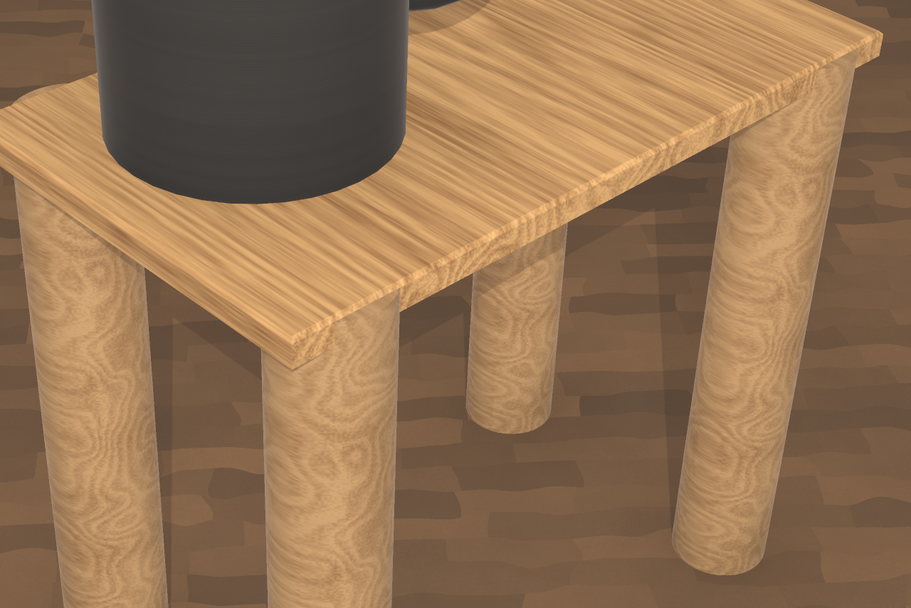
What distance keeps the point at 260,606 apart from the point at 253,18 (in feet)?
0.715

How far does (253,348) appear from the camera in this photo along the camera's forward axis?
0.621 m

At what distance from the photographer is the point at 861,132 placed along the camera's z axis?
757mm

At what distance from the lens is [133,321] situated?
0.437 metres

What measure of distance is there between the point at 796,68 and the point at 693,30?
29 millimetres

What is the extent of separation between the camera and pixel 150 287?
647 millimetres

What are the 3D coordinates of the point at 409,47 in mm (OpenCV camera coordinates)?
(-11, -62, 442)

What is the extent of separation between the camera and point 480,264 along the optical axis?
37.8cm

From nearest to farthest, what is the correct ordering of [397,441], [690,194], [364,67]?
[364,67] → [397,441] → [690,194]

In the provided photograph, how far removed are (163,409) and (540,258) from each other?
0.135 metres

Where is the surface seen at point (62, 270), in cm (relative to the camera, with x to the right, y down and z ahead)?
(-9.0, -0.8, 42.0)

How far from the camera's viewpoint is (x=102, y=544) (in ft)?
1.541

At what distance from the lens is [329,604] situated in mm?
395

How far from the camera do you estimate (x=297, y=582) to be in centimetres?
39.4

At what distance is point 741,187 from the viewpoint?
469mm

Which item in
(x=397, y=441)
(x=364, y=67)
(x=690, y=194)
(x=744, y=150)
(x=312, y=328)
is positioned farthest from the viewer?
(x=690, y=194)

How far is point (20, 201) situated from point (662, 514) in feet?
0.768

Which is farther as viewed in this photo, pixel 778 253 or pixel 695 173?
pixel 695 173

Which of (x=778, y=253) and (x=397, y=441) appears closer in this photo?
(x=778, y=253)

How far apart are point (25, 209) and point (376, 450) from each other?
0.104 m

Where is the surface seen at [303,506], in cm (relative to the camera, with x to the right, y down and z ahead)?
(-3.1, 4.2, 38.0)

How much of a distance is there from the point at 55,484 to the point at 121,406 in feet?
0.110

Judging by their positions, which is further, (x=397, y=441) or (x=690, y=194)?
(x=690, y=194)
